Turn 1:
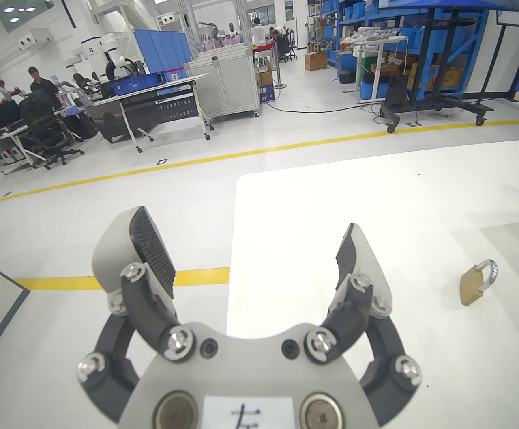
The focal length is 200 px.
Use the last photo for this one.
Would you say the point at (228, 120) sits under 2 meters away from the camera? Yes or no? No.
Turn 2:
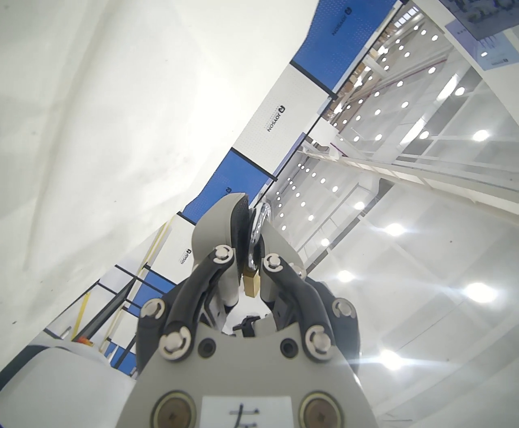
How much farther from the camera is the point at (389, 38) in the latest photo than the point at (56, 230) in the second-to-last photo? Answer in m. 9.00 meters.
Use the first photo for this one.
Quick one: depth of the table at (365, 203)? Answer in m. 0.38 meters.
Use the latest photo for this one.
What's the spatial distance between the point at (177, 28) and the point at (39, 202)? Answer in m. 0.13 meters.
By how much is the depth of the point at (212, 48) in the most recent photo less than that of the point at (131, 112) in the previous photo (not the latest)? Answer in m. 2.49 meters.
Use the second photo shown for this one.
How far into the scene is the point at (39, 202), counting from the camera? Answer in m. 0.10 meters.
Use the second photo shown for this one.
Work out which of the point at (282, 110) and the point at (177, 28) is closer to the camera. The point at (177, 28).
